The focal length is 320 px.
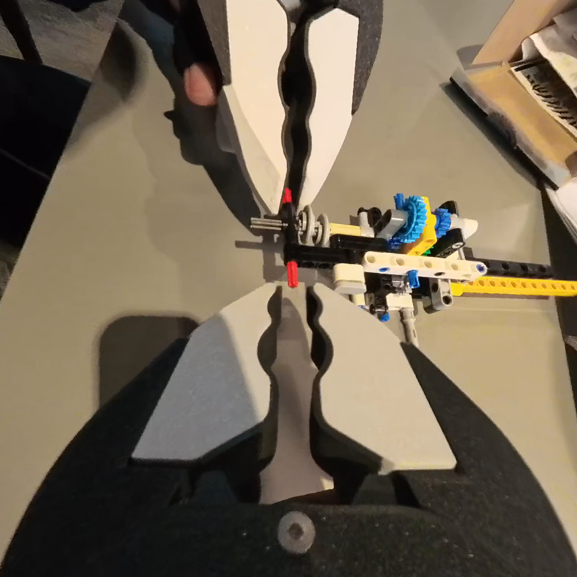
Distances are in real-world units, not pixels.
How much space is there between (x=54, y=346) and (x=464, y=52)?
17.03 inches

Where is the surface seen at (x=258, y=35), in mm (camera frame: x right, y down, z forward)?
(-12, -102, 140)

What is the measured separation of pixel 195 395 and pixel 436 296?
0.142m

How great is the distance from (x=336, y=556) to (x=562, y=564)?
0.036 meters

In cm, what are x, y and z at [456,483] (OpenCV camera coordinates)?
(3.2, 3.8, 5.8)

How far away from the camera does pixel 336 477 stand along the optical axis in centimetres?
7.2

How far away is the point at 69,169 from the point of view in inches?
7.31

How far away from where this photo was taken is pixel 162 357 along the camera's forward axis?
88mm

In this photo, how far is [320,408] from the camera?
0.072 meters

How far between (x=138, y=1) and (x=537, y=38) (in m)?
0.360

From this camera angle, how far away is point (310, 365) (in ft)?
0.557

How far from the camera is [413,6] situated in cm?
35.2

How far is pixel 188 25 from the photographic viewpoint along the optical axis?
0.149 m

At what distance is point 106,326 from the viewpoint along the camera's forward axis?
15.5 centimetres

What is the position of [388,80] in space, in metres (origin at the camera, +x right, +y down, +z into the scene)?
(0.088, -0.177, 0.290)

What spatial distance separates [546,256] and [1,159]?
0.423m

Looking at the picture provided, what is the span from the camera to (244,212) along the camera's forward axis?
0.200 metres

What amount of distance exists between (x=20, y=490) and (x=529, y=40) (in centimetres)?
51.3
